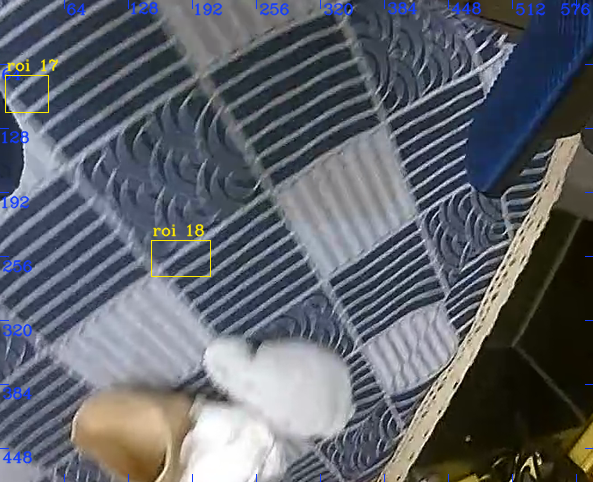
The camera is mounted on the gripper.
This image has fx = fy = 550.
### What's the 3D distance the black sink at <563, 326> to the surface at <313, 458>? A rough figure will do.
54 cm

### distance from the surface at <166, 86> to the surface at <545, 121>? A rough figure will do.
18 cm

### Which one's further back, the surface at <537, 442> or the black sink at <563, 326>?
the black sink at <563, 326>

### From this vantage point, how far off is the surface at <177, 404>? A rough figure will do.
30 cm

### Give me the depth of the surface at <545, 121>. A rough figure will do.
9 cm

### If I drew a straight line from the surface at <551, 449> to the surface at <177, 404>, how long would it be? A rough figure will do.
62 cm

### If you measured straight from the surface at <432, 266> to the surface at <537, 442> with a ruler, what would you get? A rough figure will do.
44 cm

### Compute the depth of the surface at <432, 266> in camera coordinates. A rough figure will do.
38 cm

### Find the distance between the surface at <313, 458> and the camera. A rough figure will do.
43 cm

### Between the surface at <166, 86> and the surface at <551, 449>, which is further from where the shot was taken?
the surface at <551, 449>

